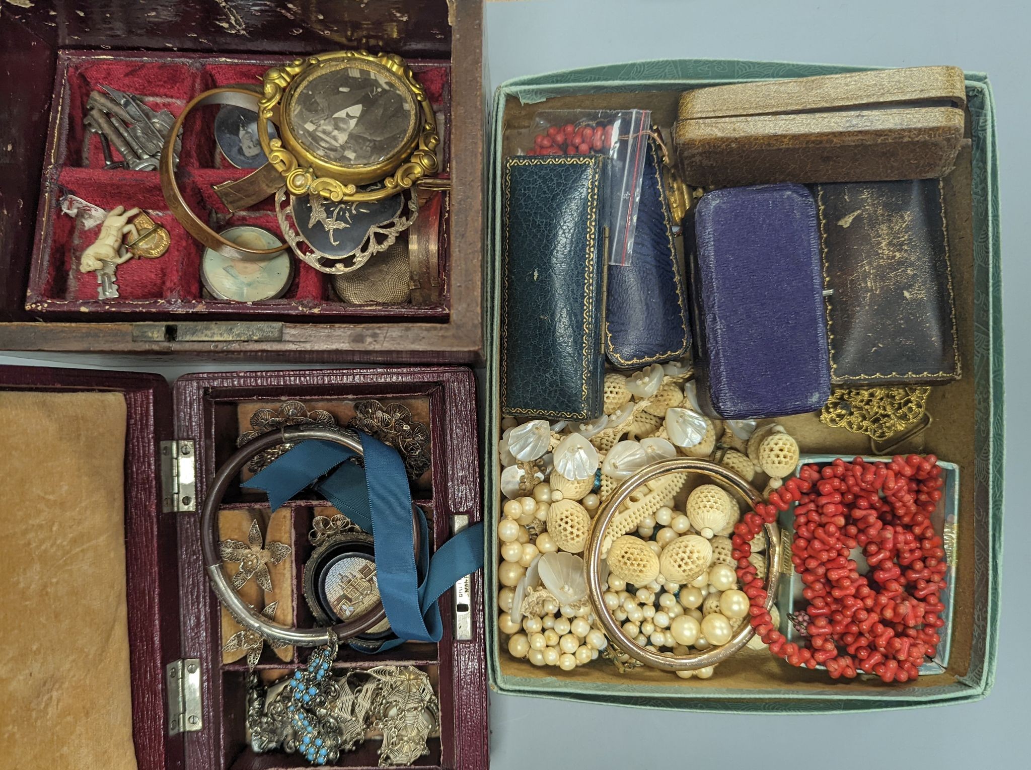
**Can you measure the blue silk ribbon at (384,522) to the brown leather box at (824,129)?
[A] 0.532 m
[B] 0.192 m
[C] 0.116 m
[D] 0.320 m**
B

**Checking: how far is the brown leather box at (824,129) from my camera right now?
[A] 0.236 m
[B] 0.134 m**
A

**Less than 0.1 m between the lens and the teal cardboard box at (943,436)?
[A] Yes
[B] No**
B

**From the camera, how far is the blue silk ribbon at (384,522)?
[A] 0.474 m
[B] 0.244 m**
B

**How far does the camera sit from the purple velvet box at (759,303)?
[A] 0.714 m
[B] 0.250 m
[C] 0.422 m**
B

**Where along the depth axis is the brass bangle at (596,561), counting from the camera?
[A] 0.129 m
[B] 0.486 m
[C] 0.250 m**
C

